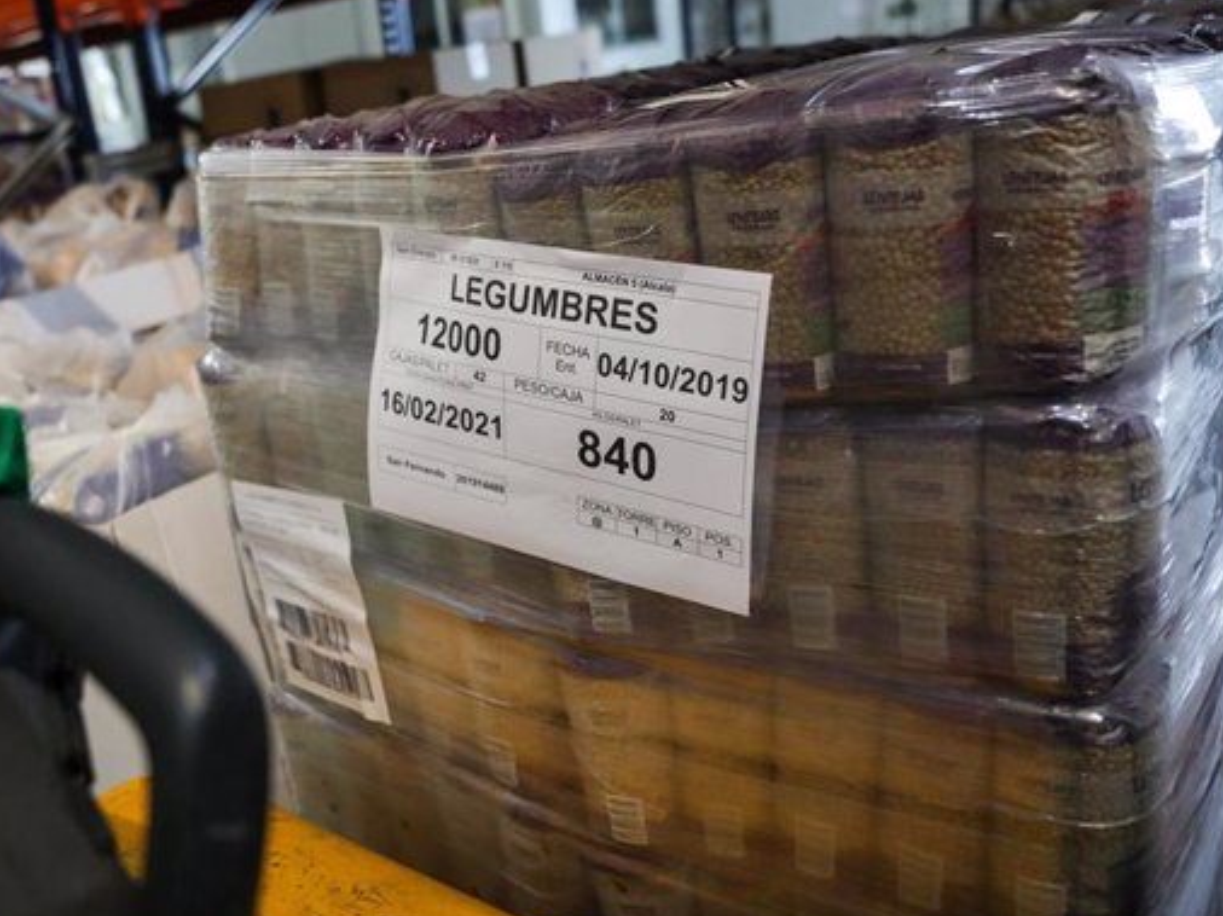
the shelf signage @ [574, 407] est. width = 264 mm
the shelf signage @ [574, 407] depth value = 904 mm
